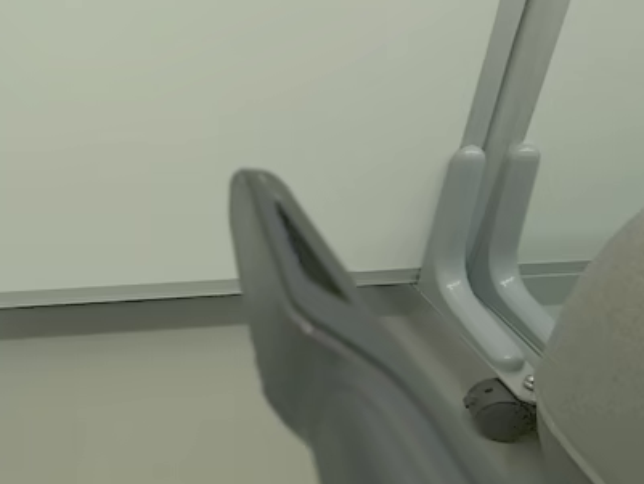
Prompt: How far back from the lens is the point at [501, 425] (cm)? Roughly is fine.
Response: 89

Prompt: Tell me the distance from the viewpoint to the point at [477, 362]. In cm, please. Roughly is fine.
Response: 96

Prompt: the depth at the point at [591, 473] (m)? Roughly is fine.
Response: 0.72

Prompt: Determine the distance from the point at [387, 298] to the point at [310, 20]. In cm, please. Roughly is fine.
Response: 38

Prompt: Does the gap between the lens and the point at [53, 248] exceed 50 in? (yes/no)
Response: No

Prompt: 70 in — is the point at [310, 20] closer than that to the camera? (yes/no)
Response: Yes

